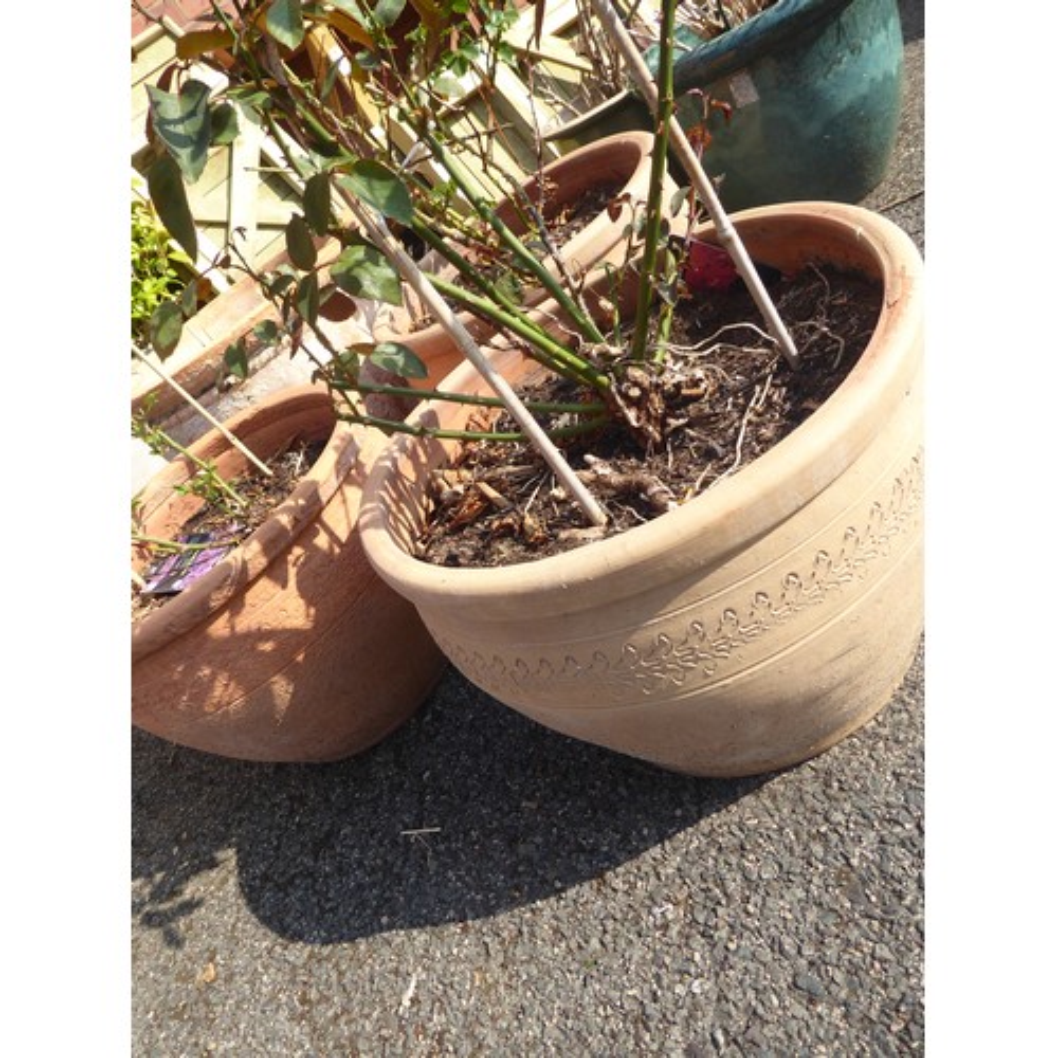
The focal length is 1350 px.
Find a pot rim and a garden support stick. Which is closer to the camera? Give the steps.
Pot rim: pixel (724, 498), depth ≈ 103.4 cm
Garden support stick: pixel (479, 358), depth ≈ 114.1 cm
Compare the depths: 103.4 < 114.1
Closer to the camera: pot rim
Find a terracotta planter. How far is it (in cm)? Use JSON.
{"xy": [716, 568], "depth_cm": 105.6}
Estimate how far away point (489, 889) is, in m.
1.379
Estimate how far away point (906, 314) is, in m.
1.120
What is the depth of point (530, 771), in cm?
147.6
